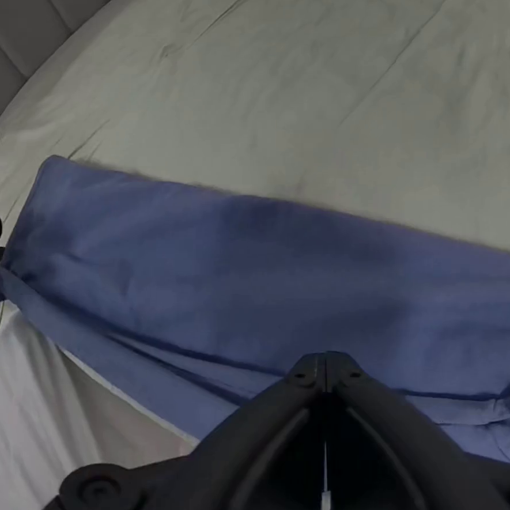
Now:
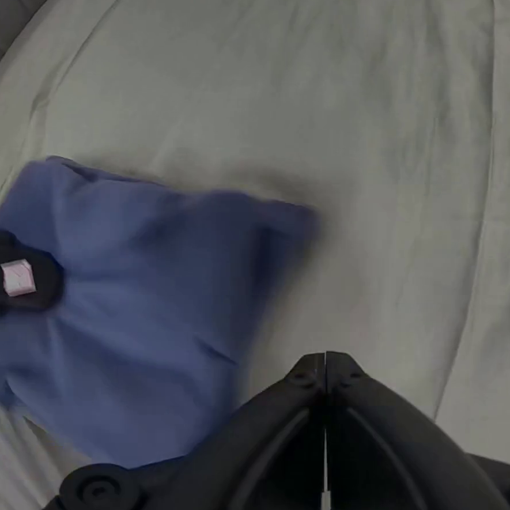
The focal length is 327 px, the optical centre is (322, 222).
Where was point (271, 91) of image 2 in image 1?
[447, 119]
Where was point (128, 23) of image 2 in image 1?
[279, 10]
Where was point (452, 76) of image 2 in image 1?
out of view
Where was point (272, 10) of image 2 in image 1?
[440, 44]
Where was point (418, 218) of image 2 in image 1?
out of view
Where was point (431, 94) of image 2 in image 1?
out of view
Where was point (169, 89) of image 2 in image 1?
[338, 85]
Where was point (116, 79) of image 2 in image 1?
[271, 59]
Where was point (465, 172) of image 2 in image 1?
out of view
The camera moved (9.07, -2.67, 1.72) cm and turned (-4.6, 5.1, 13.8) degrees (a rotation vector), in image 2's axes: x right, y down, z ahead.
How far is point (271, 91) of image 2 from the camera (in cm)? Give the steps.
In image 1: (447, 119)
Lens distortion: too large to triangulate
Depth by eye: about 22.3 cm
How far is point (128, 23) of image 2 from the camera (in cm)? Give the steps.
In image 1: (279, 10)
Lens distortion: too large to triangulate
Depth by eye: about 31.7 cm
